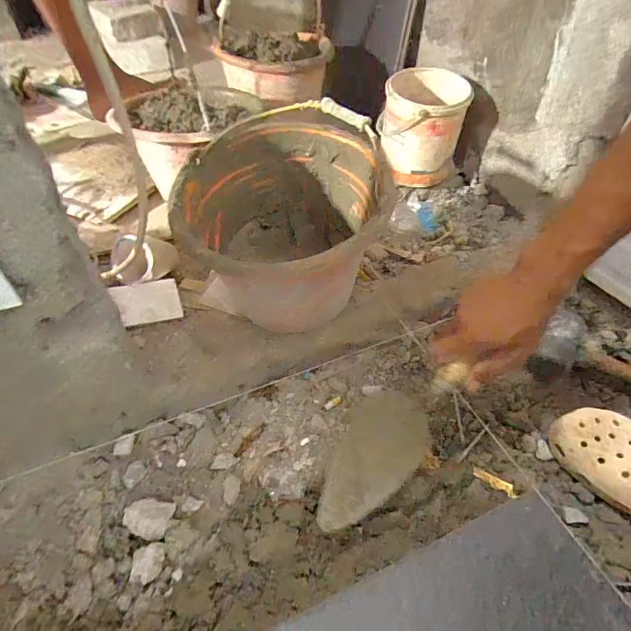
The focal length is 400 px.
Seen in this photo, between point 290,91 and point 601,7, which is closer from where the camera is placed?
point 601,7

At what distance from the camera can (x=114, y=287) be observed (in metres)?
0.59

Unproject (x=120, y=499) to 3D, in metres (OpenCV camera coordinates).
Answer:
(-0.239, 0.225, 0.491)

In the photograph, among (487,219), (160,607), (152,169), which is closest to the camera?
(160,607)

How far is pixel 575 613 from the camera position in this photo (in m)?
0.36

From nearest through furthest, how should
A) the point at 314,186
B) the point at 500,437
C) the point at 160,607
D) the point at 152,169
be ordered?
the point at 160,607
the point at 500,437
the point at 314,186
the point at 152,169

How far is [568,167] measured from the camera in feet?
2.26

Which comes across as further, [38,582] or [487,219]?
[487,219]

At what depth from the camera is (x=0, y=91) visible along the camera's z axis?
0.26m

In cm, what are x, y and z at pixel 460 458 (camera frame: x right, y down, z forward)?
(19.1, 18.9, 53.0)

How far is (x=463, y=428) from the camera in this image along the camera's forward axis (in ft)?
1.82

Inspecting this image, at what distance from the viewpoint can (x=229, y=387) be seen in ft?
1.83

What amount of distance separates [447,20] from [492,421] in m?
0.78

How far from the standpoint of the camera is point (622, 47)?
55.5 cm

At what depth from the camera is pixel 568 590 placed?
1.219ft

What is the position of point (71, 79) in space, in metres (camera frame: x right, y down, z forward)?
(-0.790, -0.762, 1.296)

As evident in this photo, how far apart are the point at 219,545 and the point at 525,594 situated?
1.012 feet

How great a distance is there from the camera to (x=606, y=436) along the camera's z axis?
0.49 m

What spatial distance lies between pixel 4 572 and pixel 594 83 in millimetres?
998

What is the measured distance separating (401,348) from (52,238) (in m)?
0.49

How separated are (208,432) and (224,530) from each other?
0.13 meters

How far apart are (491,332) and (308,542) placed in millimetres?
296

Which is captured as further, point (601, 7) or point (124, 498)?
point (601, 7)
